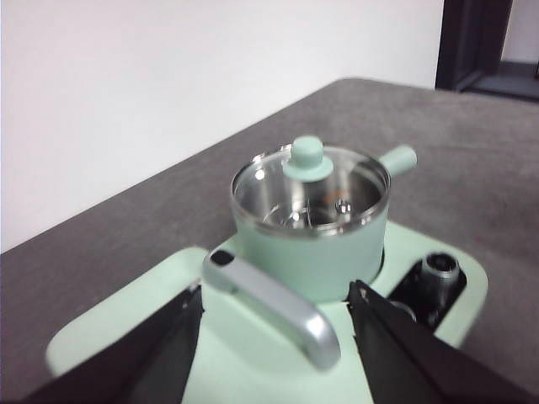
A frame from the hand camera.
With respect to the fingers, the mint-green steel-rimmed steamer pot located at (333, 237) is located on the right.
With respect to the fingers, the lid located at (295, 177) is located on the right.
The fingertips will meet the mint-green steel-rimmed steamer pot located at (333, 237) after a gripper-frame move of 5 centimetres right, 7 centimetres down and 19 centimetres forward.
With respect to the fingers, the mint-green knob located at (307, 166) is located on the right.
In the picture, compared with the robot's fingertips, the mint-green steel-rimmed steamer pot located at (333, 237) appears higher.
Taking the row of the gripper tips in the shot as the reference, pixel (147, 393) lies below it.
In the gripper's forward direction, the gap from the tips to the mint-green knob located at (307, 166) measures 24 centimetres.
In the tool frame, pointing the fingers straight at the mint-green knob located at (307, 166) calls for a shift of 3 centimetres right and 2 centimetres down.
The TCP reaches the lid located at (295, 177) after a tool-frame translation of 2 centimetres right, 3 centimetres down and 24 centimetres forward.
